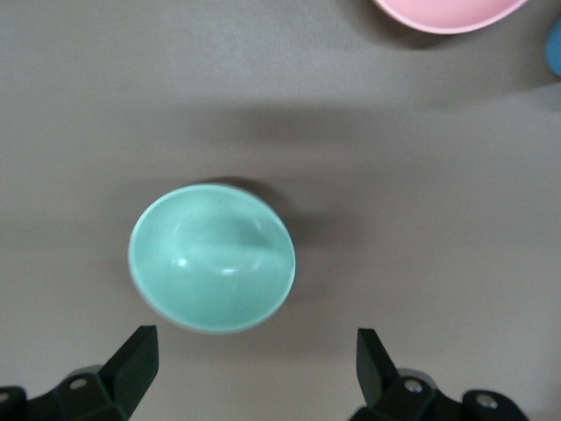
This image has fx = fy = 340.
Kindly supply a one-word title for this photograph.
Bowl
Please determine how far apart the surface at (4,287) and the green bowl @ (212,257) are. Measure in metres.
0.221
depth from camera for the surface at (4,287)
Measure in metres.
0.344
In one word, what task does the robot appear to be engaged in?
Grasping
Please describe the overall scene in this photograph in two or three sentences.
A mint-green bowl rests on a plain grey surface, viewed from above. A pink, round-edged object and a small part of a blue object are cut off at the upper right of the frame. Two black gripper fingers extend into view from the bottom corners.
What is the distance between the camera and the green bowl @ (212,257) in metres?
0.324
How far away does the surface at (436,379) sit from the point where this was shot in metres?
0.384
